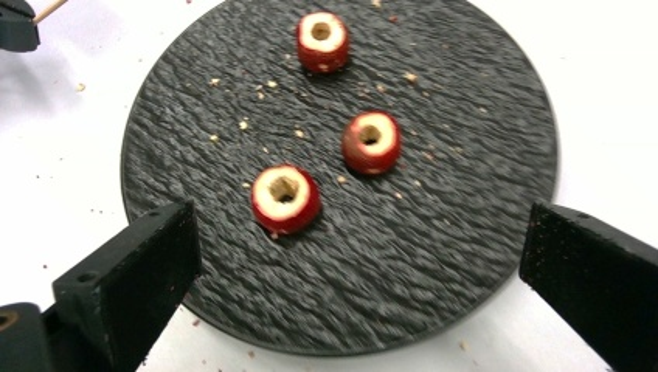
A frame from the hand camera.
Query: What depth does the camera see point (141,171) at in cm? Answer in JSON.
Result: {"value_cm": 16.5}
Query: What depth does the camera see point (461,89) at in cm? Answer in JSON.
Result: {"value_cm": 17.4}
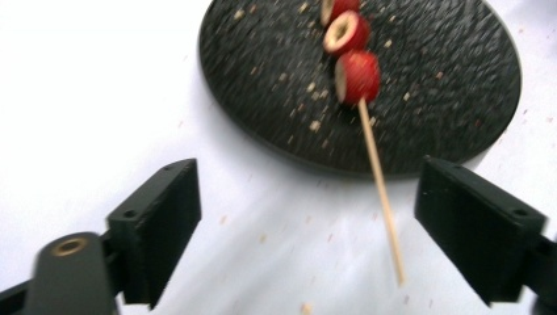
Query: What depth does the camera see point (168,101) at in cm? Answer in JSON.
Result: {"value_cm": 19.0}
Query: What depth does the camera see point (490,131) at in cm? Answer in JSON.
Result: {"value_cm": 15.9}
